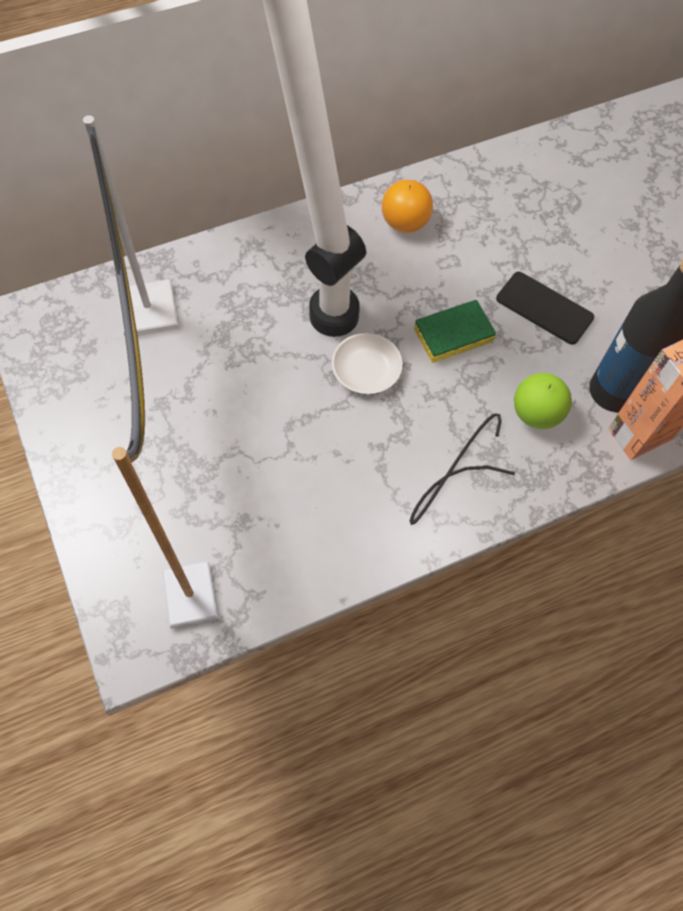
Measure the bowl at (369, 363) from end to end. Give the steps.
True size ≈ 10.1 cm
Edge pixels: (332, 363), (401, 363)
Size in pixels = 401 − 332 = 69 px
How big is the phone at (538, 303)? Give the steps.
True size ≈ 14.0 cm
Edge pixels: (505, 284), (584, 330)
Size in pixels = √((584 − 505)² + (330 − 284)²) = 91 px
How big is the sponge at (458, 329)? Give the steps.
True size ≈ 10.8 cm
Edge pixels: (421, 342), (487, 319)
Size in pixels = √((487 − 421)² + (342 − 319)²) = 70 px
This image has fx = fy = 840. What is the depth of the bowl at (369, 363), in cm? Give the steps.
Depth = focal length × true size ÷ size in pixels = 840 × 10.1 ÷ 69 = 123.0 cm
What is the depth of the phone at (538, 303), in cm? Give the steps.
Depth = focal length × true size ÷ size in pixels = 840 × 14.0 ÷ 91 = 129.2 cm
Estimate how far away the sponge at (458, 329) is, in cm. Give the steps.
Depth = focal length × true size ÷ size in pixels = 840 × 10.8 ÷ 70 = 129.6 cm
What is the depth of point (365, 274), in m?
1.31
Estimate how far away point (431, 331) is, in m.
1.24
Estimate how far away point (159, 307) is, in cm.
125.3
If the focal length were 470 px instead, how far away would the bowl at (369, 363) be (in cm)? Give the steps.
Depth = focal length × true size ÷ size in pixels = 470 × 10.1 ÷ 69 = 68.8 cm
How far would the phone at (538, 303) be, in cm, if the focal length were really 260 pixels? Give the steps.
Depth = focal length × true size ÷ size in pixels = 260 × 14.0 ÷ 91 = 40.0 cm
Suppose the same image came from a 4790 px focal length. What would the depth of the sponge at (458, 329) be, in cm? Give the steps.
Depth = focal length × true size ÷ size in pixels = 4790 × 10.8 ÷ 70 = 739.0 cm
